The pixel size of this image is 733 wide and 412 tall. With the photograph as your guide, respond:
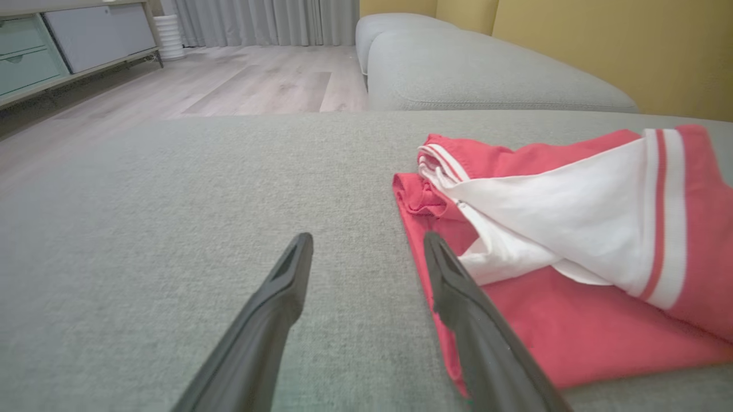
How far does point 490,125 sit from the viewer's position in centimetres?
31.6

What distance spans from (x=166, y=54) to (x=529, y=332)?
11.177 ft

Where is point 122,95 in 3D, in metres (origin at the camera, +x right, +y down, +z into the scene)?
(-1.544, -0.776, 1.695)

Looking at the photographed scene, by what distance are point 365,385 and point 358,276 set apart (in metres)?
0.054

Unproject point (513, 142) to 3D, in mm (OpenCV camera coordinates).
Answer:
(144, -74, 272)

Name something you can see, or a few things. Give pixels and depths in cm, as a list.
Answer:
- yellow wall (630,51): 64.0 cm

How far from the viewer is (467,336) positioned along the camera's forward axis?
0.240 feet

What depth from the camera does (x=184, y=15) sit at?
2915 mm

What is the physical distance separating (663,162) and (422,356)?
144 millimetres

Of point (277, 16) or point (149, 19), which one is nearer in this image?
point (149, 19)

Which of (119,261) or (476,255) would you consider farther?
(119,261)

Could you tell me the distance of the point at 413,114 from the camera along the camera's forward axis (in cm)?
35.9

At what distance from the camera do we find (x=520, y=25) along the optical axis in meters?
1.120

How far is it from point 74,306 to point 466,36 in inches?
48.77

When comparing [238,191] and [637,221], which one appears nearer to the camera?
[637,221]

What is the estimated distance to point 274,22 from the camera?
301.0 centimetres

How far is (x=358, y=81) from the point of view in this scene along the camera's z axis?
1.893 meters

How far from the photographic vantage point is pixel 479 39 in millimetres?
976
